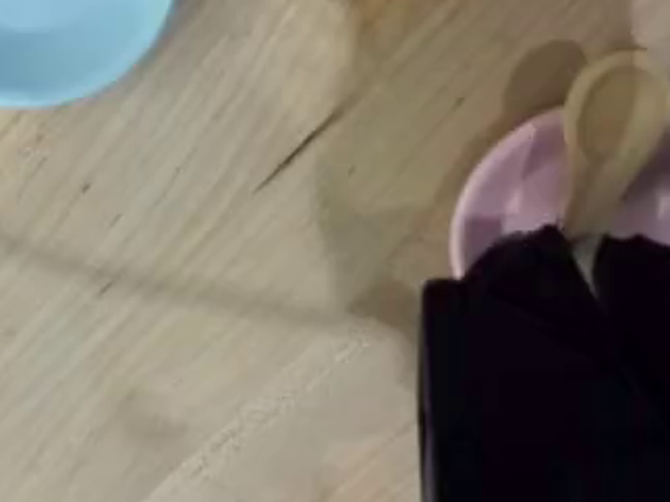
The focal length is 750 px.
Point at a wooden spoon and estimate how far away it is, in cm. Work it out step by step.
Location: (612, 127)
Opposite edges: (566, 195), (650, 56)
Apparent span = sqrt((650 - 566)^2 + (195 - 56)^2) = 162 px
Physical span ≈ 4.3 cm
Depth = focal length * physical span / apparent span = 750 * 4.3 / 162 = 19.9 cm
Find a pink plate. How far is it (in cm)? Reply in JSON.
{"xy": [498, 189], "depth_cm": 20.7}
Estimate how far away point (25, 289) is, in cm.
20.9
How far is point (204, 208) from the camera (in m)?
0.21
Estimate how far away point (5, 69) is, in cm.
17.7
